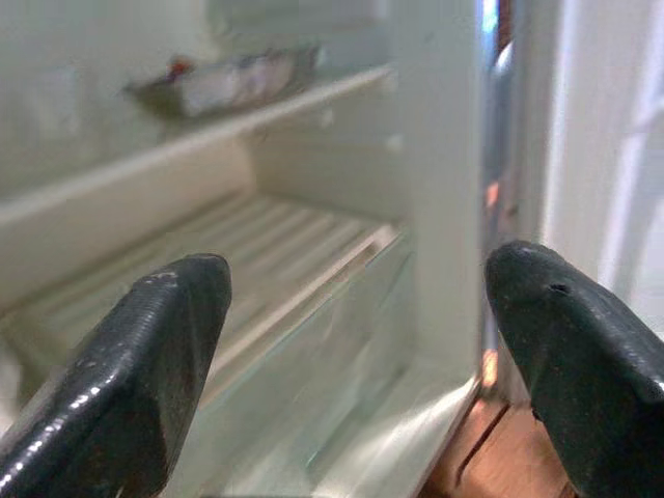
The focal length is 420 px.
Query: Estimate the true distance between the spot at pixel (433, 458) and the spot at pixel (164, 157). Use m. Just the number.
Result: 0.447
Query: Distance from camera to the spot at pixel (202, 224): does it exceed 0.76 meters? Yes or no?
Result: no
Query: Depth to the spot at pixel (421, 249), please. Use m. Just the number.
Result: 0.510
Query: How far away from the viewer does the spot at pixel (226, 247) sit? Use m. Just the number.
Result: 0.470
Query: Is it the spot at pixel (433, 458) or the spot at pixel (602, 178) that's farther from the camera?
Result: spot at pixel (433, 458)
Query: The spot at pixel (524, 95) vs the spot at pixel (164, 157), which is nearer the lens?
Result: spot at pixel (164, 157)
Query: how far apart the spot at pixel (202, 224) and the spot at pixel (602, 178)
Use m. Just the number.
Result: 0.429
